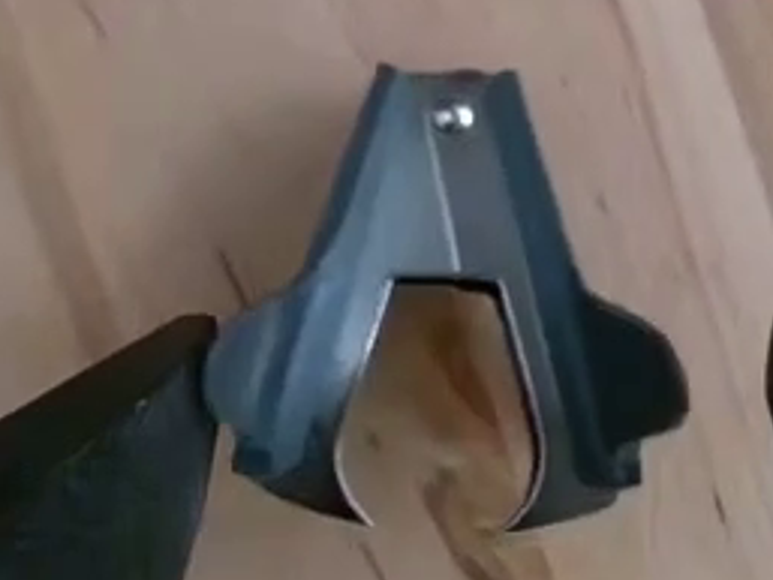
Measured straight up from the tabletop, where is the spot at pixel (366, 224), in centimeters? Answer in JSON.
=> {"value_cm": 2.6}
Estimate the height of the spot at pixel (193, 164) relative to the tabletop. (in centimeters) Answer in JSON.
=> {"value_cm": 0.0}
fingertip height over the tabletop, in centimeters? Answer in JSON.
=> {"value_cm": 2.2}
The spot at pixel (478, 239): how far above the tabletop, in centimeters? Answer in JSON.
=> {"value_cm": 2.5}
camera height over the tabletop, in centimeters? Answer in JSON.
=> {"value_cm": 13.1}
